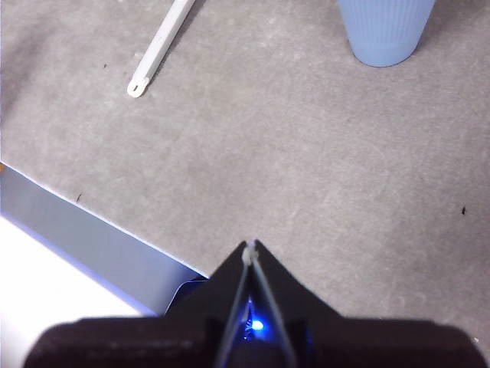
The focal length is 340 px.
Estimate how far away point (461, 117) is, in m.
0.269
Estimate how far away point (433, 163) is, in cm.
26.6
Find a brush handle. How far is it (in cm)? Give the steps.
Location: (161, 47)
Edges: (151, 41), (167, 50)
Apparent span = sqrt((167 - 151)**2 + (50 - 41)**2) = 18 px
Actual span ~ 1.9 cm
Depth = focal length * actual span / apparent span = 340 * 1.9 / 18 = 35.9 cm
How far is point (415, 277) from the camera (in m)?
0.248
